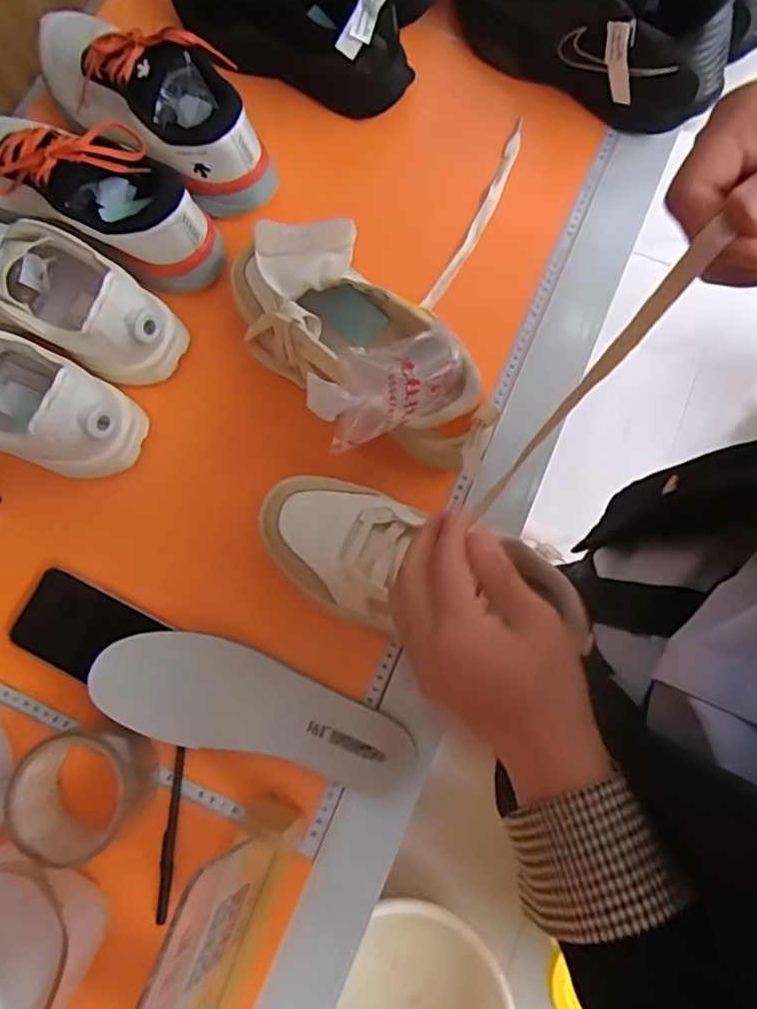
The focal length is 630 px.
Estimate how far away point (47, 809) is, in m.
0.450
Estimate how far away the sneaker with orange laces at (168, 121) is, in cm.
59.7
